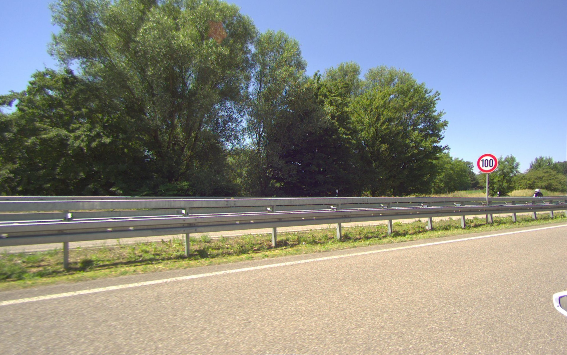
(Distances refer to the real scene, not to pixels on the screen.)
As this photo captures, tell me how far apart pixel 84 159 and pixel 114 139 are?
260cm

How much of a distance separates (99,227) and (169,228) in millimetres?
1103

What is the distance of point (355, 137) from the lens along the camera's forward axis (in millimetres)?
27597

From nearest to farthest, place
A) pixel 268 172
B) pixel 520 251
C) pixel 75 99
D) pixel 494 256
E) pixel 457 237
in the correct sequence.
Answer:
pixel 494 256, pixel 520 251, pixel 457 237, pixel 75 99, pixel 268 172

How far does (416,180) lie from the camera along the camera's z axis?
32.0m

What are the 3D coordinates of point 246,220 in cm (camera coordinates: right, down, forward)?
(-84, 84, 624)

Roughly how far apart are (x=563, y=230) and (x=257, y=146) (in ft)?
67.2

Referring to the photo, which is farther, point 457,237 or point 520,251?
point 457,237

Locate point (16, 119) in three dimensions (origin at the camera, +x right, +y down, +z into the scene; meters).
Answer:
(-15.72, -3.37, 17.00)

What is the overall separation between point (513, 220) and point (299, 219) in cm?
956

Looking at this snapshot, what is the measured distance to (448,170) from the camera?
78.4m

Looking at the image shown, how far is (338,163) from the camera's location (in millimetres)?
31758

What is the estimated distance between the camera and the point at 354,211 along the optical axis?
25.9 ft

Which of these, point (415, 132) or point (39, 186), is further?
point (415, 132)

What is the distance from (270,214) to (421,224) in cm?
618

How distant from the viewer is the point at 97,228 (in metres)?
4.91

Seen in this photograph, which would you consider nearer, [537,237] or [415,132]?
[537,237]

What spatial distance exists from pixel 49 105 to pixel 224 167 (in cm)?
1277

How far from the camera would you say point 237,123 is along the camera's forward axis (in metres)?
25.8

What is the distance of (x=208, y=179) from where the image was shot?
21.0 meters

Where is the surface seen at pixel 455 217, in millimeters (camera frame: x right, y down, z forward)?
(6958, 1497, 11895)

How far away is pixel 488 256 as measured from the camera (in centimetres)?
586

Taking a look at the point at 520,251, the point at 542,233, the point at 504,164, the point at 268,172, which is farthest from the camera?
the point at 504,164
